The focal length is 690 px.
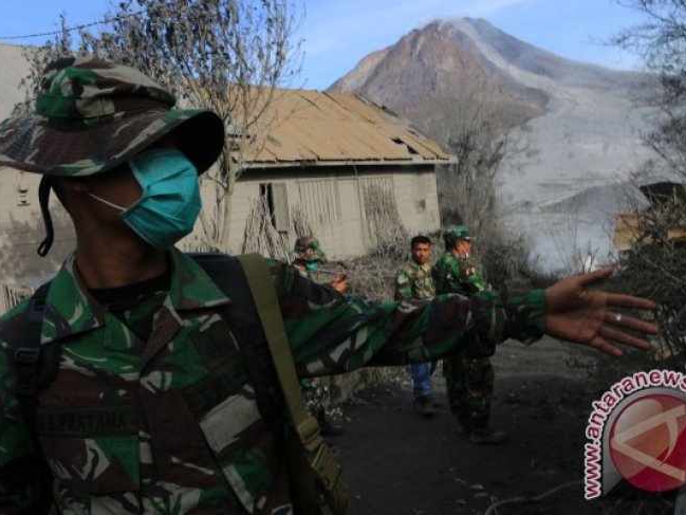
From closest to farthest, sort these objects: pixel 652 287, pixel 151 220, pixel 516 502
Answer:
pixel 151 220
pixel 652 287
pixel 516 502

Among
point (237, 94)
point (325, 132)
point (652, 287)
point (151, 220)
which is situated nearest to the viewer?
point (151, 220)

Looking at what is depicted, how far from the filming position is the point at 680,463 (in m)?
2.84

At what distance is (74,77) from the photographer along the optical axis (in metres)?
1.45

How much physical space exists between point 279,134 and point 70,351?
14652mm

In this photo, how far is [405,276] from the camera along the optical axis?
22.5 ft

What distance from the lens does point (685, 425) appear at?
2.73m

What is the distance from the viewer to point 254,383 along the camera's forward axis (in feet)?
4.87

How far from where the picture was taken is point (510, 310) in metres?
1.50

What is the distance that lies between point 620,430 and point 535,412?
4229mm

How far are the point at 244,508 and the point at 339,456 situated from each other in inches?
186

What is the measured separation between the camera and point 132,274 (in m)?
1.53

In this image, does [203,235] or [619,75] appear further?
[619,75]

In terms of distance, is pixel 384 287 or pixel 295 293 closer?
pixel 295 293

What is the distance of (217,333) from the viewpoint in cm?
147

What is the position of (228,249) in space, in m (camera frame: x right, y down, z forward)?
(-2.05, -0.15, 12.30)

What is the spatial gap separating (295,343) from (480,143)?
753 inches

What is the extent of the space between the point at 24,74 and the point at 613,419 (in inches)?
495

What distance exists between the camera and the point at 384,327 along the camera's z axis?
157 cm

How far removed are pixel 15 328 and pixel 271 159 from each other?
42.1ft

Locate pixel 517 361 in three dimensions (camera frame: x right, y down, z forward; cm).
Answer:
(232, 137, 908)

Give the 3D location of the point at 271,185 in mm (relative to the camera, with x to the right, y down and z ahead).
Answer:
(-1559, -1561, 14886)

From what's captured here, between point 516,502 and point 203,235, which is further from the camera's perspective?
point 203,235
